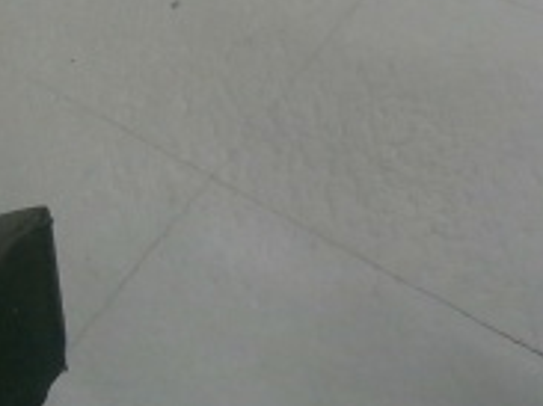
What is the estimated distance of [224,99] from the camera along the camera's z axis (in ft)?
0.60

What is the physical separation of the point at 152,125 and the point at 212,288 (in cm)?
5.3

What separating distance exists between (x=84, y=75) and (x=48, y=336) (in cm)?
12.2

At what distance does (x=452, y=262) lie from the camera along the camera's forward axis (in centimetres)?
14.7

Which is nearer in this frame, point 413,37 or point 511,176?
point 511,176

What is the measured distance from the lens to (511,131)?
16.2cm

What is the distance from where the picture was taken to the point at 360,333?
0.14 metres

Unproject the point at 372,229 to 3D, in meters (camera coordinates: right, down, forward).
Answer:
(0.025, 0.006, 0.154)

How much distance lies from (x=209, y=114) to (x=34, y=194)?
51mm

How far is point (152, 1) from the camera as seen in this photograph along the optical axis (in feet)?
0.68

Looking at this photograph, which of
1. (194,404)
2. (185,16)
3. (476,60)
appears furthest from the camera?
(185,16)

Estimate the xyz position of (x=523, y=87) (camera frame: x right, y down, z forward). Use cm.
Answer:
(6.8, -3.1, 16.8)

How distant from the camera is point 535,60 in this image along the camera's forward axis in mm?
172

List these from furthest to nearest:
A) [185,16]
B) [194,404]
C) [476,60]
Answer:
1. [185,16]
2. [476,60]
3. [194,404]

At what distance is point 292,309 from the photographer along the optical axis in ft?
0.48

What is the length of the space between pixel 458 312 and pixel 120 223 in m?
0.09

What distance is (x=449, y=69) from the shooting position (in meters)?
0.17

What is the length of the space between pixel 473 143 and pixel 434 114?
0.01 meters

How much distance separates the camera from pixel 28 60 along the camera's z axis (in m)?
0.20

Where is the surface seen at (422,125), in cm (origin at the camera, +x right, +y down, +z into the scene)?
(4.0, -2.0, 16.7)

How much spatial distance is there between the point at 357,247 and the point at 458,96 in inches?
2.06

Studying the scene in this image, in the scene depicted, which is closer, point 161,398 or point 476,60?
point 161,398

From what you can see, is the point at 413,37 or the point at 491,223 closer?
the point at 491,223
